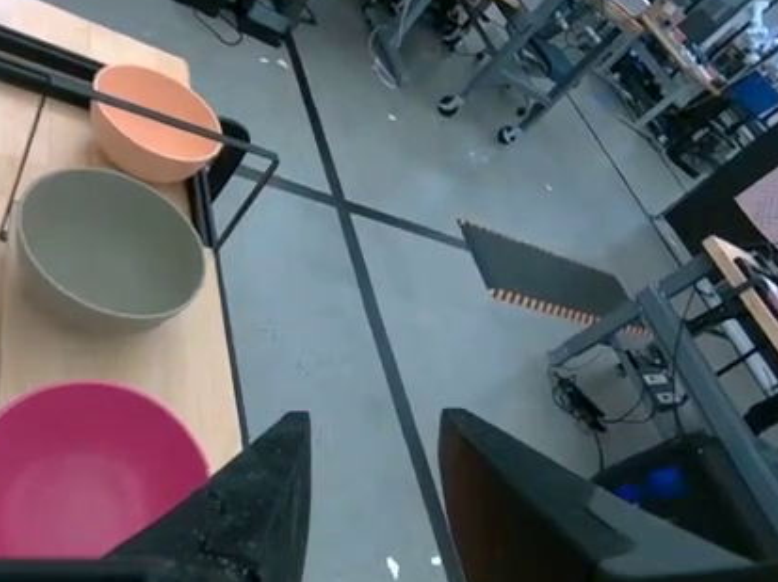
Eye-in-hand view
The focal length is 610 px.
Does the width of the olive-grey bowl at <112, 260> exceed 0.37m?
No.
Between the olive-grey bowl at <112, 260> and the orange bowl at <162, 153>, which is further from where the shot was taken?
The orange bowl.
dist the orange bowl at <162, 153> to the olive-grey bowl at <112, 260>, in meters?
0.157m.
